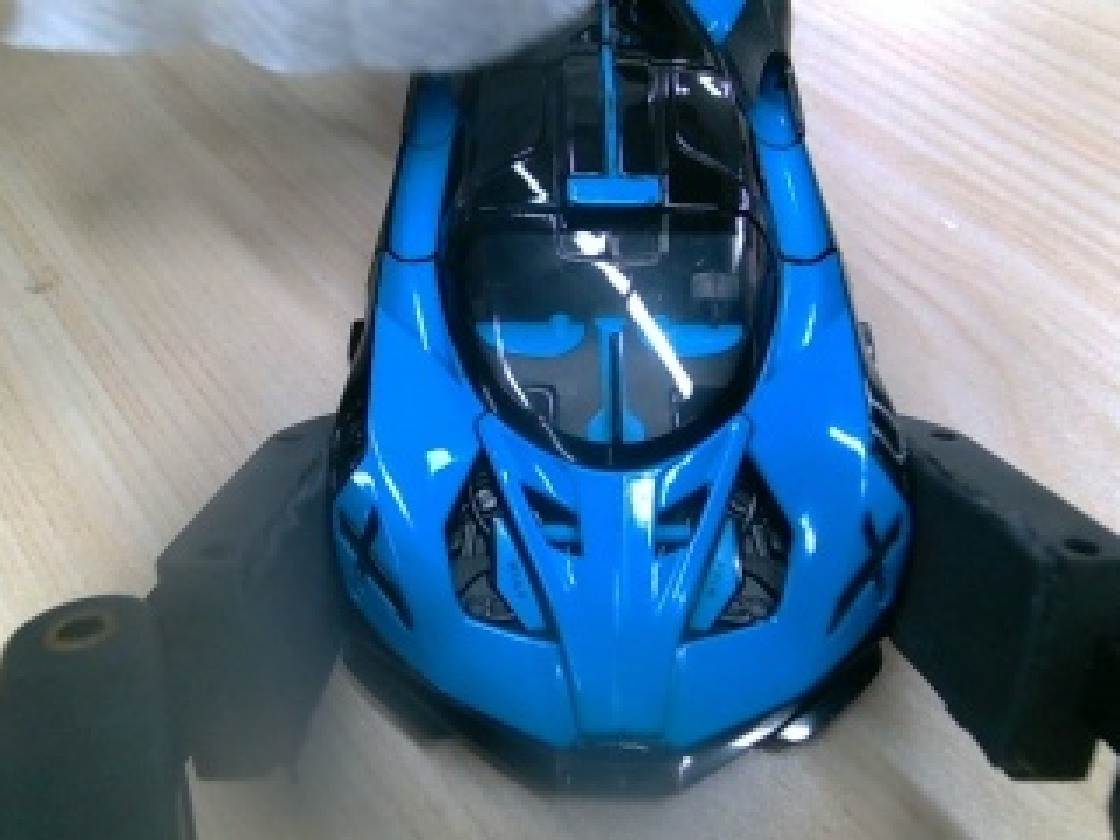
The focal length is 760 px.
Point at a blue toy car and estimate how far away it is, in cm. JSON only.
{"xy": [617, 460], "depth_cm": 7.6}
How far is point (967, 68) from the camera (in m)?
0.16
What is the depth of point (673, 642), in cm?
7.1
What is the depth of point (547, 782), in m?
0.08
